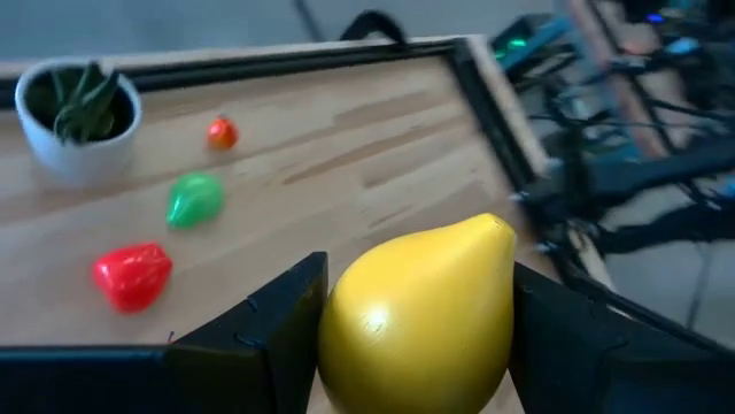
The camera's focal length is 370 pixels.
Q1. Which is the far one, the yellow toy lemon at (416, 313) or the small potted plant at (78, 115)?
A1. The small potted plant

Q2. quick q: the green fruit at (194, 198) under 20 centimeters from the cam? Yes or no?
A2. No

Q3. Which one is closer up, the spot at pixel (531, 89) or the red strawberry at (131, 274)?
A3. The red strawberry at (131, 274)

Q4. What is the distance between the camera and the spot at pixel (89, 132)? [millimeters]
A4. 273 millimeters

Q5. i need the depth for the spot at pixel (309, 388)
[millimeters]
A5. 88 millimeters

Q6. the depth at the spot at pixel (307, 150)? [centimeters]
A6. 47.2 centimeters

